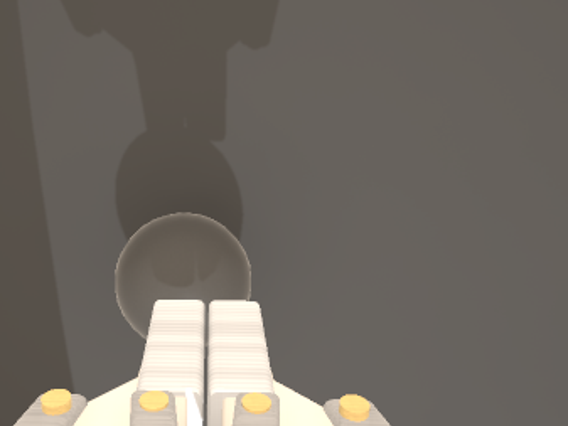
Relative to the ball near (179, 266), how far back does the point at (130, 90) sit? Round it. Answer: 2 cm
Given the point at (122, 123) and the point at (381, 349), return the one farther from the camera. Answer: The point at (381, 349)
From the camera, how far is the point at (341, 320)? Round it. Answer: 19 cm
Could you work out the distance between the point at (418, 5) and the ball near (179, 266)? Round it. Answer: 10 cm
Tell me the distance from the viewpoint to the point at (418, 5). Round it. Answer: 16 cm
